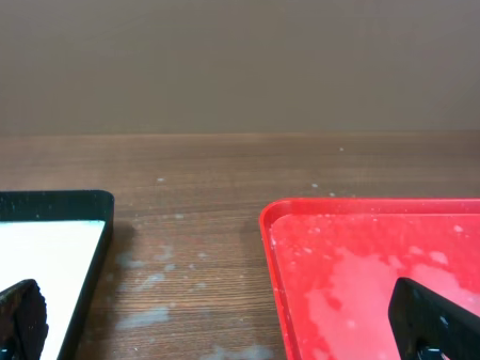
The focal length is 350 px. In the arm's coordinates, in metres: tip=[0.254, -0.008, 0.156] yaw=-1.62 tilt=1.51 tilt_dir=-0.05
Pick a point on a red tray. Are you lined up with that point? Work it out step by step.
Red tray: pixel (475, 247)
Where the gripper would land, going straight down: below the image
Offset right in the image ≈ 0.274 m
Offset up in the image ≈ 0.214 m
Image right, in the arm's axes = (cos(yaw), sin(yaw)) = (cos(-1.62), sin(-1.62)) = (-0.049, -0.999)
Image up, in the arm's axes = (-sin(yaw), cos(yaw)) = (0.999, -0.049)
Move = offset right × image right + offset up × image up = 0.274 × (-0.049, -0.999) + 0.214 × (0.999, -0.049) = (0.200, -0.284) m
Target = tip + move = (0.254, -0.008) + (0.200, -0.284) = (0.454, -0.292) m
Length of the move = √(0.200² + (-0.284)²) = 0.347 m
Lined up (within 0.02 m)? 0.347 ≥ 0.02, so no
